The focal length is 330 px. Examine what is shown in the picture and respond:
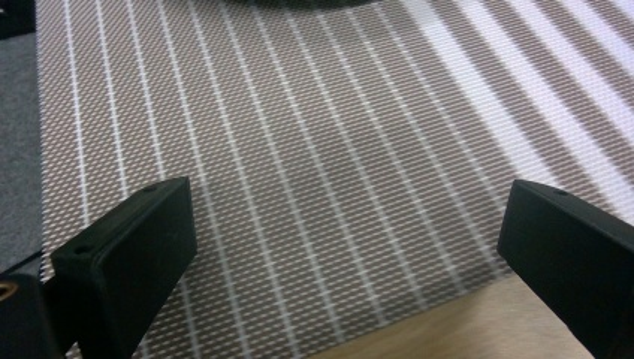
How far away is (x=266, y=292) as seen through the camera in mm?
96

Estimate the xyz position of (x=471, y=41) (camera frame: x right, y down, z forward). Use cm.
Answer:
(6.5, -5.8, 13.6)

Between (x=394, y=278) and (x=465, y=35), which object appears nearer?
(x=394, y=278)

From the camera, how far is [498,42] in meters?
0.136

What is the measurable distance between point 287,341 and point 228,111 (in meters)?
0.081

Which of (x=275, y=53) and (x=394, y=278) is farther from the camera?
(x=275, y=53)

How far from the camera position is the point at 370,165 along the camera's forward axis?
0.369 ft

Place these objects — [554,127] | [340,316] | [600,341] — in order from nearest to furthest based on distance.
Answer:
1. [600,341]
2. [340,316]
3. [554,127]

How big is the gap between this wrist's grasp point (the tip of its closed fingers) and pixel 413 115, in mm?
41

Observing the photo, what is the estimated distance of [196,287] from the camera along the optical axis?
0.315 feet

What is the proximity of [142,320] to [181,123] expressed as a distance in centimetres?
7.3

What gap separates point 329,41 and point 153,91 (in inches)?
2.89

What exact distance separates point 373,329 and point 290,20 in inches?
4.91

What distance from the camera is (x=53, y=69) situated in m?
0.129

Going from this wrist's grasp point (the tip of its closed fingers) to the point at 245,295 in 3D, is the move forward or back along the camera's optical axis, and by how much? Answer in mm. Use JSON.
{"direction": "back", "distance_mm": 18}

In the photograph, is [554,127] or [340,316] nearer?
[340,316]

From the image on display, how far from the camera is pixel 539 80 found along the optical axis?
0.128 meters

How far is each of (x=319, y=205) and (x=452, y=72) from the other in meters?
0.077

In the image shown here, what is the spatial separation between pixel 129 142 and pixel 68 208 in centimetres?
2.9

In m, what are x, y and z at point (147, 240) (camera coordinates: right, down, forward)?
(-0.036, 0.013, 0.068)

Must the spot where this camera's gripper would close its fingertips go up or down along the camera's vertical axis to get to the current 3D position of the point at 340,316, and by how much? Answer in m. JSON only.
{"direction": "down", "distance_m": 0.032}

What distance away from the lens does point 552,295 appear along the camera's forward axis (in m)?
0.072

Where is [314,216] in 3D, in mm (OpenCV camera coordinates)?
(-1, 12, 105)

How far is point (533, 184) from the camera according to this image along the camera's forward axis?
0.265ft

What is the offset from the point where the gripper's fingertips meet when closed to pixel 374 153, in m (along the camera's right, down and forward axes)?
(0.011, -0.017, 0.001)

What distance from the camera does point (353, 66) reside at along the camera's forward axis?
130 mm

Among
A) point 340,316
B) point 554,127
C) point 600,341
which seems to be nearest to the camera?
point 600,341
